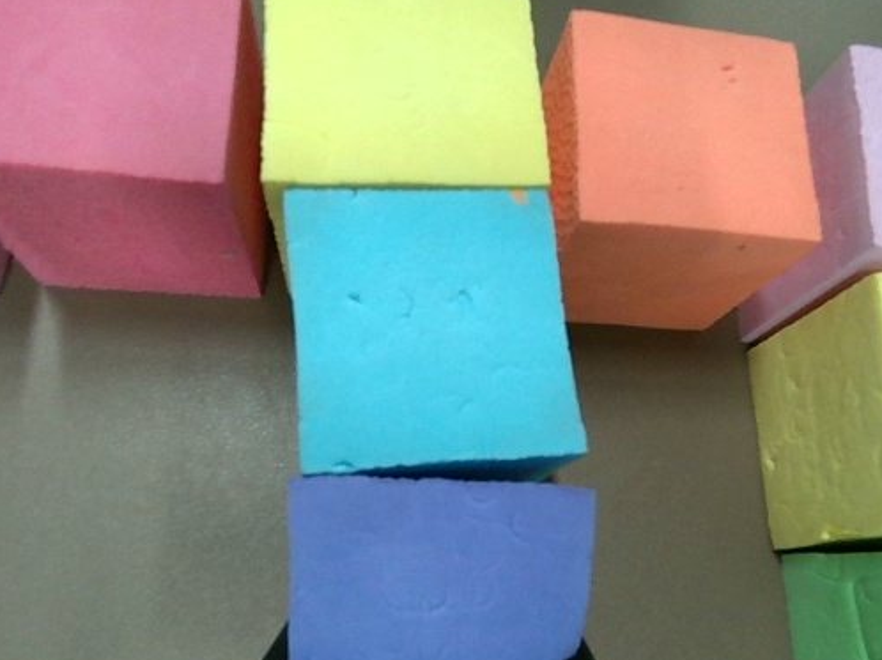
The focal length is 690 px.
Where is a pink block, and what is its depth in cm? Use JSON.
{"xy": [89, 110], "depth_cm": 13.9}
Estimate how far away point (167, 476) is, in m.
0.18
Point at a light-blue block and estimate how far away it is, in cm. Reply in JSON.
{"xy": [434, 358], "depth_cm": 13.8}
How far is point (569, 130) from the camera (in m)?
0.16
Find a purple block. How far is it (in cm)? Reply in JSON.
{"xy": [440, 590], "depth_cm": 12.8}
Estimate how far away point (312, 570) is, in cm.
12.5
